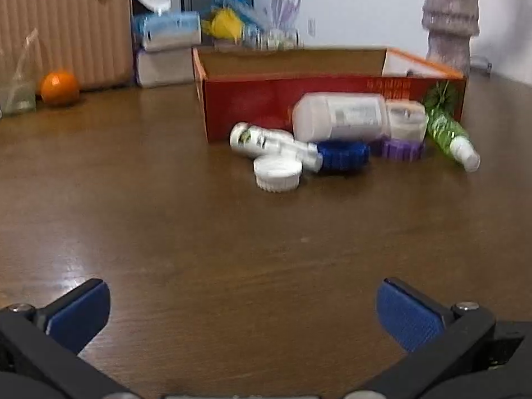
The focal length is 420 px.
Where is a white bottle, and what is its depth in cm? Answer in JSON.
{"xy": [323, 117], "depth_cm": 38.4}
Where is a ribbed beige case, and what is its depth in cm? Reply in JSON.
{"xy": [77, 3], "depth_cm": 61.5}
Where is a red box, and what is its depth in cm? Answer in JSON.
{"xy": [251, 87], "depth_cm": 42.7}
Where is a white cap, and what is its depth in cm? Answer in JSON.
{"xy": [463, 150], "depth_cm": 36.9}
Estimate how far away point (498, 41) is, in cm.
89.4
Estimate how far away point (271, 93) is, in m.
0.433
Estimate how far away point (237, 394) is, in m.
0.171
